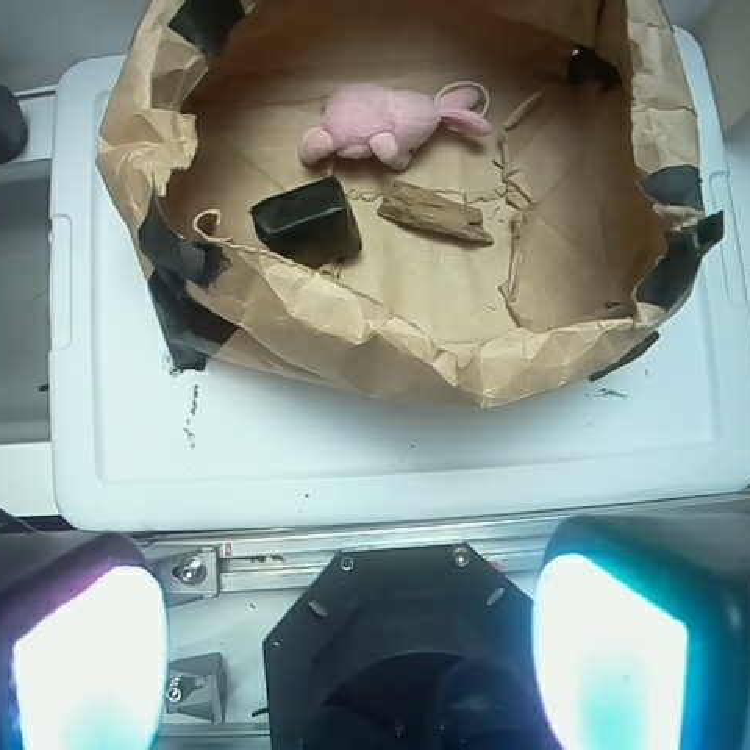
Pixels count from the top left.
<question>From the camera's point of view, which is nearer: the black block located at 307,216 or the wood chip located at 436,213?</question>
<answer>the black block</answer>
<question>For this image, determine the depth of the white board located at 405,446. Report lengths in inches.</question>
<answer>11 inches</answer>
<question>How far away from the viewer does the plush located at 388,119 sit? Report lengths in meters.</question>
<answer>0.27 meters</answer>
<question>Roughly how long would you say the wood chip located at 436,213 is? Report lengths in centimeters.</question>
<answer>6 centimeters</answer>
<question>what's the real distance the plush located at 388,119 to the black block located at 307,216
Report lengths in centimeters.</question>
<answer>7 centimeters</answer>
